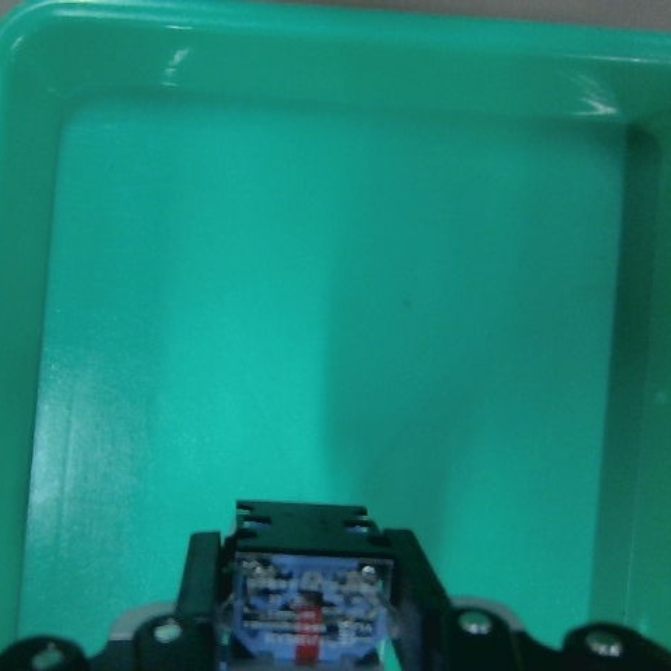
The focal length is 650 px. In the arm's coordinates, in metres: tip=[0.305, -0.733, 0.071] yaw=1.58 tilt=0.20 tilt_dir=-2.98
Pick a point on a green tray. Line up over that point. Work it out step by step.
Green tray: pixel (323, 255)
Where the gripper would land: (300, 569)
Offset right in the image ~ 0.012 m
Offset up in the image ~ 0.091 m
Image right, in the arm's axes = (cos(yaw), sin(yaw)) = (cos(1.58), sin(1.58)) = (-0.009, 1.000)
Image up, in the arm's axes = (-sin(yaw), cos(yaw)) = (-1.000, -0.009)
Move = offset right * image right + offset up * image up = 0.012 * (-0.009, 1.000) + 0.091 * (-1.000, -0.009) = (-0.091, 0.011) m
New position = tip + move = (0.305, -0.733) + (-0.091, 0.011) = (0.214, -0.722) m
Distance to move = sqrt((-0.091)**2 + 0.011**2) = 0.092 m
Lined up already (within 0.02 m)? 0.092 >= 0.02, so no
